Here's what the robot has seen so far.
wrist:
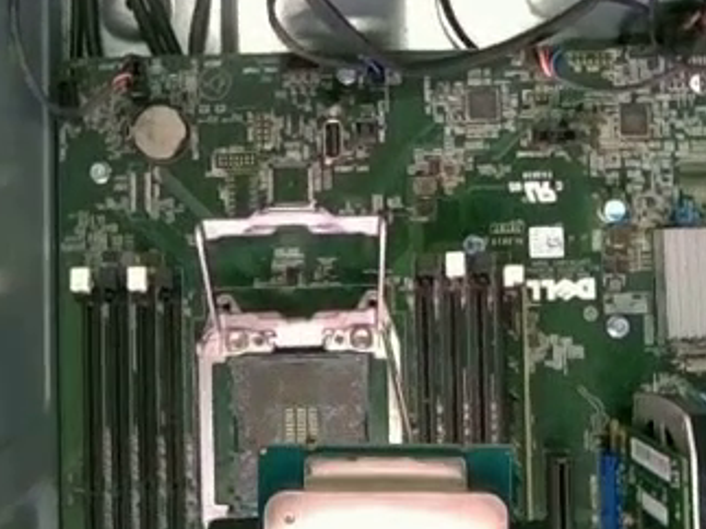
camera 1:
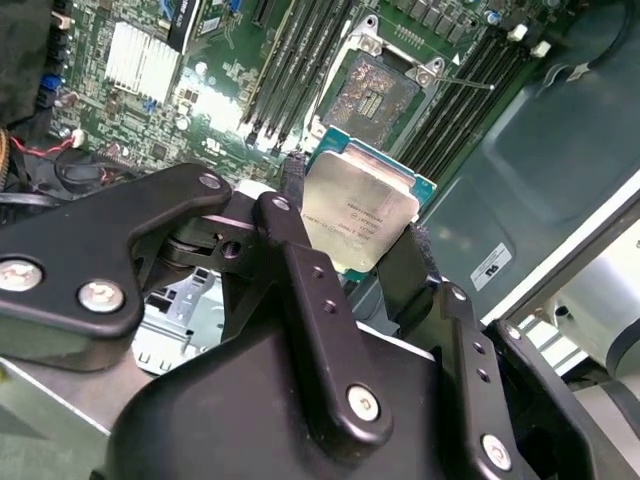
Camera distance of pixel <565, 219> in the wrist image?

331 mm.

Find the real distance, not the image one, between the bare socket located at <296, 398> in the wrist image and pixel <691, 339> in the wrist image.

151 mm.

